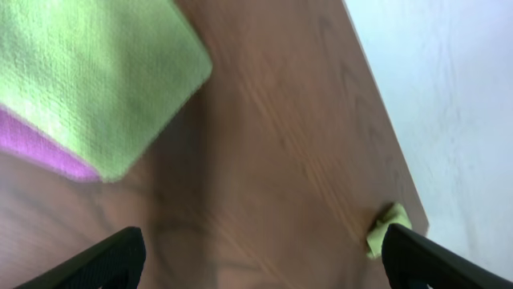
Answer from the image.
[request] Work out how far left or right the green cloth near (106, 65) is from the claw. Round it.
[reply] Left by 10 centimeters.
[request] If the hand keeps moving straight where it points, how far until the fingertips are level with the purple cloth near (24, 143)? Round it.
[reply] Roughly 8 centimeters.
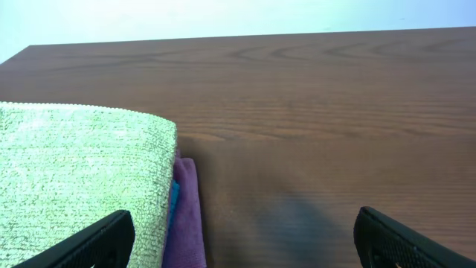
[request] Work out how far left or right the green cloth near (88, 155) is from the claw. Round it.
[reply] Left by 10 centimeters.
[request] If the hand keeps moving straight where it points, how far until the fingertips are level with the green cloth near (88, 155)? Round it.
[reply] Roughly 7 centimeters.
